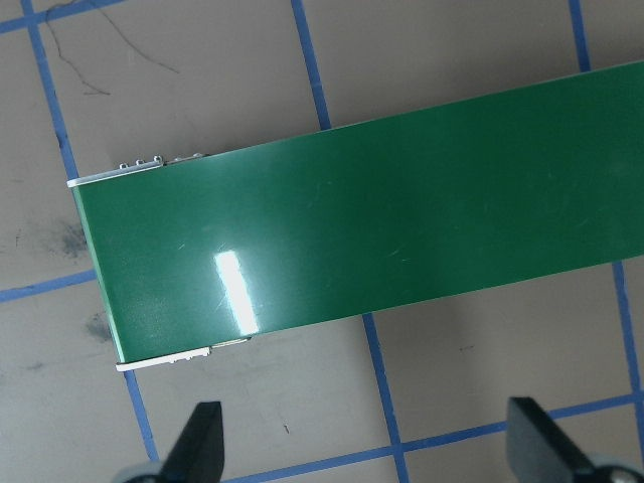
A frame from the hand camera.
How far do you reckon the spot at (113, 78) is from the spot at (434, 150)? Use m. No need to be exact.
Approx. 0.30 meters

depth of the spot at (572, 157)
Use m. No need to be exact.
Approx. 0.37 meters

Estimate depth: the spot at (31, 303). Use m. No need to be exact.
Approx. 0.45 meters

